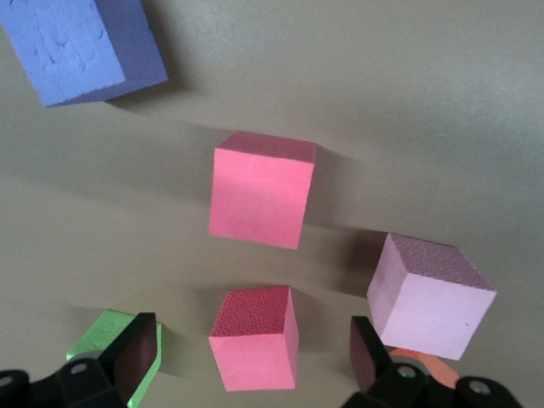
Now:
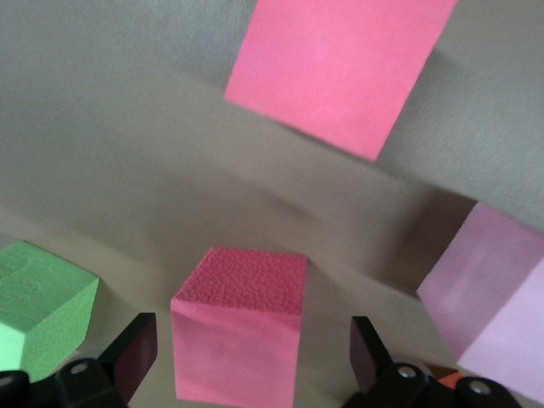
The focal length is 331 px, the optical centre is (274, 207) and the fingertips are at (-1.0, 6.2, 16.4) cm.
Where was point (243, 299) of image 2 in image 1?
[249, 328]
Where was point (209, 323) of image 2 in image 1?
[233, 346]
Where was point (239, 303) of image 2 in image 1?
[247, 332]
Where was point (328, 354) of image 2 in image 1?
[321, 343]
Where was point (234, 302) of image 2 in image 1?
[244, 331]
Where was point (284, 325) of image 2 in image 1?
[275, 339]
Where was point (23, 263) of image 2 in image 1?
[113, 325]
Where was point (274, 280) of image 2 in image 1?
[268, 310]
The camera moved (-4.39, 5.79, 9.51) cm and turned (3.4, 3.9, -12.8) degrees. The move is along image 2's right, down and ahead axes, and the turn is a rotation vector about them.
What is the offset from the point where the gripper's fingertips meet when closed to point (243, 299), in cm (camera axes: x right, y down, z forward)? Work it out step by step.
Match in image 1: (249, 328)
Lens distortion: small
Corrected for the turn = (249, 328) rotated by (-3.4, -3.9, 12.8) degrees = (196, 341)
Disparity in x = 196 - 243 = -47 px
Pixels from centre = 196 - 274 = -78 px
Depth = (focal length * move right - pixels from centre * move ahead) / disparity = (331 * (-4.39) - (-78) * 9.51) / (-47) = (-1453.09 - (-741.78)) / (-47) = -711.31 / (-47) = 15.1 cm
Right of the camera = (x - centre x) * depth / focal length = (243 - 274) * 15.1 / 331 = -1.4 cm
Down from the camera = (y - centre y) * depth / focal length = (299 - 207) * 15.1 / 331 = 4.2 cm
From the fingertips = (right, down, depth) - fingertips = (-1.4, 4.2, 15.1) - (-1.0, 6.2, 16.4) = (-0.4, -2.0, -1.3) cm
Between the fingers? no
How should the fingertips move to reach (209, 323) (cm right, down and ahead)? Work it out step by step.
Match in image 1: (233, 346)
Lens distortion: small
Corrected for the turn = (233, 346) rotated by (-3.4, -3.9, 12.8) degrees = (175, 356)
Disparity in x = 175 - 209 = -34 px
Pixels from centre = 175 - 274 = -99 px
Depth = (focal length * move right - pixels from centre * move ahead) / disparity = (331 * (-4.39) - (-99) * 9.51) / (-34) = (-1453.09 - (-941.49)) / (-34) = -511.6 / (-34) = 15.0 cm
Right of the camera = (x - centre x) * depth / focal length = (209 - 274) * 15.0 / 331 = -2.9 cm
Down from the camera = (y - centre y) * depth / focal length = (323 - 207) * 15.0 / 331 = 5.3 cm
From the fingertips = (right, down, depth) - fingertips = (-2.9, 5.3, 15.0) - (-1.0, 6.2, 16.4) = (-1.9, -0.9, -1.4) cm
Between the fingers? maybe
